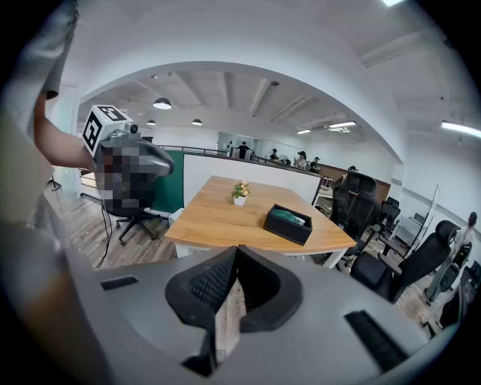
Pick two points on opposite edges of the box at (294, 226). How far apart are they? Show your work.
Actual size ≈ 21.3 cm
Endpoints: (266, 214), (311, 233)
Apparent size = sqrt((311 - 266)^2 + (233 - 214)^2) = 49 px
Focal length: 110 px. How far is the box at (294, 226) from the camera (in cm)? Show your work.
Depth = focal length * actual size / apparent size = 110 * 21.3 / 49 = 47.8 cm
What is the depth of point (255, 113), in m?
5.448
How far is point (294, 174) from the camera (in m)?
1.390
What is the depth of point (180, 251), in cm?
40.9
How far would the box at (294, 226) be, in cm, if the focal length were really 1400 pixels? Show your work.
Depth = focal length * actual size / apparent size = 1400 * 21.3 / 49 = 608.6 cm
